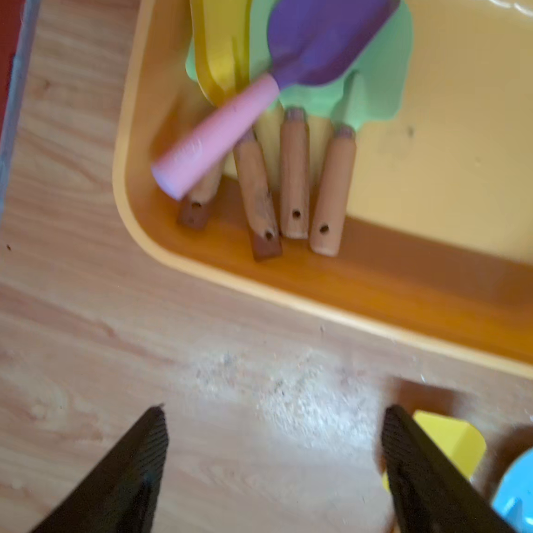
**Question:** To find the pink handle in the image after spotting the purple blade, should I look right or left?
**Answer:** left

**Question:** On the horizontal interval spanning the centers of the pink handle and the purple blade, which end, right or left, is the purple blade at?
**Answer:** right

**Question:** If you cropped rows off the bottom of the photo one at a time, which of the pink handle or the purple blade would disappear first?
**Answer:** the pink handle

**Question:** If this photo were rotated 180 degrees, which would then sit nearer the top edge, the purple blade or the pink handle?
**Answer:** the pink handle

